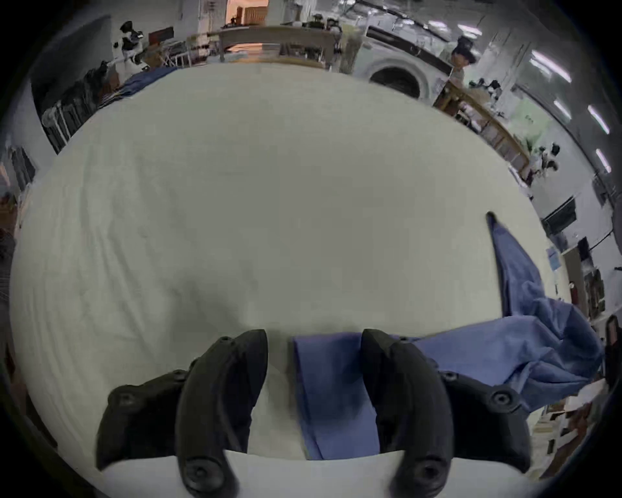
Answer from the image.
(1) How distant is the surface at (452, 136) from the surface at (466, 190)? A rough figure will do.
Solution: 272 mm
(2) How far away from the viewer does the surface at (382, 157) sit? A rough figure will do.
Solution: 211 mm
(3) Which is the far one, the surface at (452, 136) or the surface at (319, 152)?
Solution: the surface at (452, 136)
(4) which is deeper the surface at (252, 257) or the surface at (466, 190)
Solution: the surface at (466, 190)
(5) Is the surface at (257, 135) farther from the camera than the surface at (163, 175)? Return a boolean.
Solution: true
